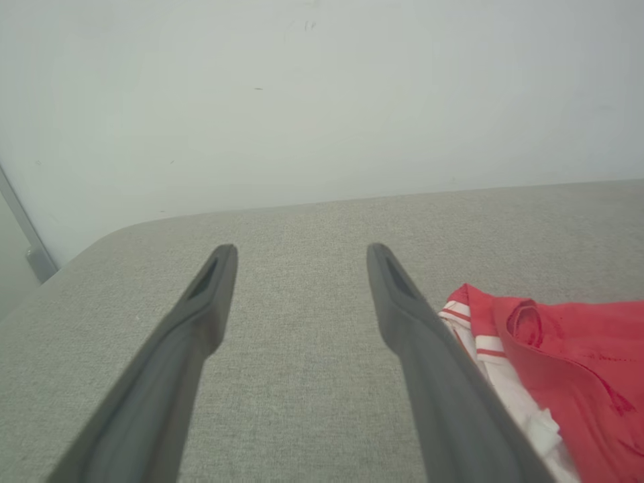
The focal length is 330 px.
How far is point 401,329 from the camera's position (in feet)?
0.257

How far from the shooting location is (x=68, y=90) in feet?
2.002

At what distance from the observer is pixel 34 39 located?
0.562 metres

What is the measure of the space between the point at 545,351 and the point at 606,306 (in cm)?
8.0

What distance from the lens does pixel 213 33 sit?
55.6 cm

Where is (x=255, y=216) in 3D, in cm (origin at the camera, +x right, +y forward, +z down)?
(-9.8, 48.8, -3.8)

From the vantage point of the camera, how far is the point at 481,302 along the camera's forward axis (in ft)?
0.804

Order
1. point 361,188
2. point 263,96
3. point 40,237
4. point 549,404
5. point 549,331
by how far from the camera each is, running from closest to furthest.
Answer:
1. point 549,404
2. point 549,331
3. point 263,96
4. point 361,188
5. point 40,237

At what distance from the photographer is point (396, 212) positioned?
43.6cm

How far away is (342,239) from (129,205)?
0.591 metres

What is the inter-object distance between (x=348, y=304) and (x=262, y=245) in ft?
0.498

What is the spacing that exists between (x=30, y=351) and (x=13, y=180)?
662 millimetres

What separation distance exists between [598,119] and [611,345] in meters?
0.626

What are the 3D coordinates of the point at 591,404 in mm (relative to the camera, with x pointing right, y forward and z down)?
(138, 167, 84)

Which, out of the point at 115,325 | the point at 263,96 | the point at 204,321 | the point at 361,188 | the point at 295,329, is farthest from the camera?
the point at 361,188

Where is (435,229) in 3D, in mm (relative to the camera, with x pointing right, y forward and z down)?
(133, 384, -14)

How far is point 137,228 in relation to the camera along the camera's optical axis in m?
0.518

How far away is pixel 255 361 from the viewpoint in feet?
0.834

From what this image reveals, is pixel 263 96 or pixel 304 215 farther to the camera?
pixel 263 96

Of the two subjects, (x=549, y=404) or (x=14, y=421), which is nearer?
(x=549, y=404)

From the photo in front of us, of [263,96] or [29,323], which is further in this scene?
[263,96]

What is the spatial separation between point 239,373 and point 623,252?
1.200 ft

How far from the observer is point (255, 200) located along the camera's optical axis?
2.357 ft
